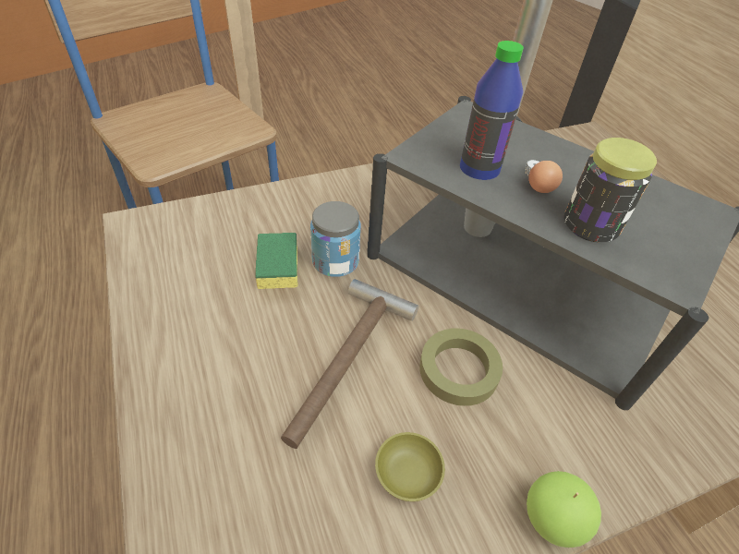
Which is the more faraway one, pixel (256, 326) or the ball at pixel (545, 176)?
Answer:
pixel (256, 326)
closest to cam between pixel (239, 217) and the hammer at pixel (346, 355)?
Answer:
the hammer at pixel (346, 355)
Which is closer to the camera if you compare pixel (158, 196) and the bowl at pixel (409, 466)?
Answer:
the bowl at pixel (409, 466)
